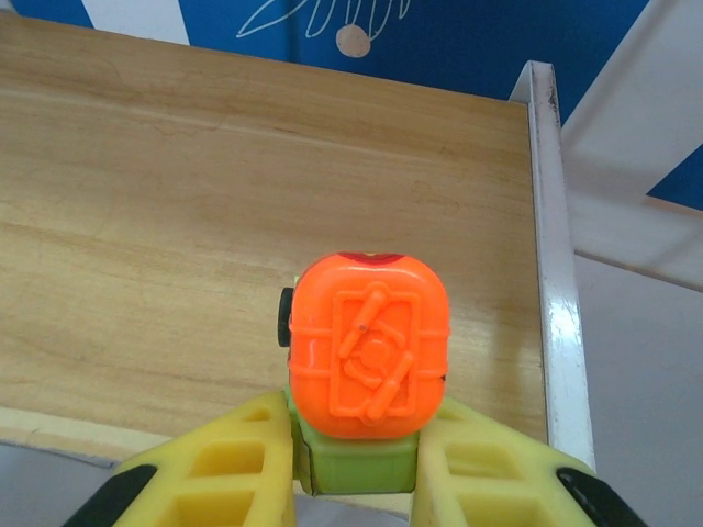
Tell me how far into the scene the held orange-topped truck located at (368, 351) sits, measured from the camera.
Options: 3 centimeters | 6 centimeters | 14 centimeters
6 centimeters

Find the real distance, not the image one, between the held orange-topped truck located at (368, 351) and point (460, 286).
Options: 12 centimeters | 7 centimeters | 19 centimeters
12 centimeters

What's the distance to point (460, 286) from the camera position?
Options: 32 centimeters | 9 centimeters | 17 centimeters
17 centimeters

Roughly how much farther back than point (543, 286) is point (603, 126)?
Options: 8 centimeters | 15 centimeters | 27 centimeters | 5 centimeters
27 centimeters

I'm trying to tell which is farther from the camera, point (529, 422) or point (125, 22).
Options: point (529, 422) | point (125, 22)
point (125, 22)

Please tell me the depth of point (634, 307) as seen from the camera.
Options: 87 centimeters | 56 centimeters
56 centimeters

